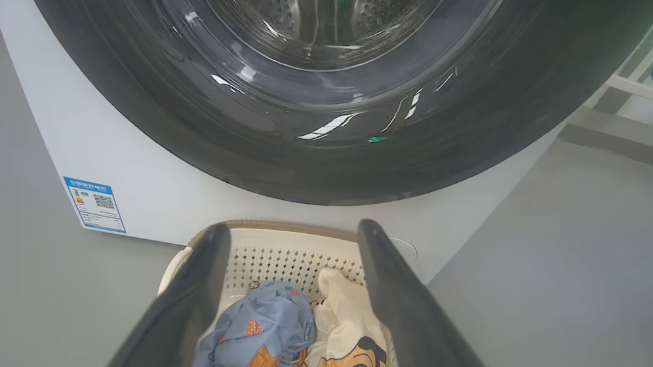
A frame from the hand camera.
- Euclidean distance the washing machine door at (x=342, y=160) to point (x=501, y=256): 527 mm
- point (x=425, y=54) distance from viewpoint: 321 mm
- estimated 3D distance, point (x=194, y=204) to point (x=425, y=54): 344 mm
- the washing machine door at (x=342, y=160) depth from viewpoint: 338 mm
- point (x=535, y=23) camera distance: 257 mm
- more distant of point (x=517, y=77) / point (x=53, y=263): point (x=53, y=263)
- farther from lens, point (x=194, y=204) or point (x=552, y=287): point (x=552, y=287)
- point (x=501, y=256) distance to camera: 697 mm
